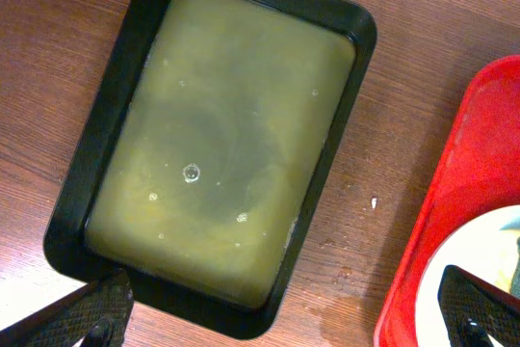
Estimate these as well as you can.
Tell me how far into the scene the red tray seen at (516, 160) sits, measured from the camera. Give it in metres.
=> About 0.276 meters.
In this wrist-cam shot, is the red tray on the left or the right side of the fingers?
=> Right.
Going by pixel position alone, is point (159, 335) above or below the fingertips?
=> Below.
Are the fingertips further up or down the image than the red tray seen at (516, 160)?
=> Down.
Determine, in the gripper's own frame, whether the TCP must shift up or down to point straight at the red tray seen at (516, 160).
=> Down.
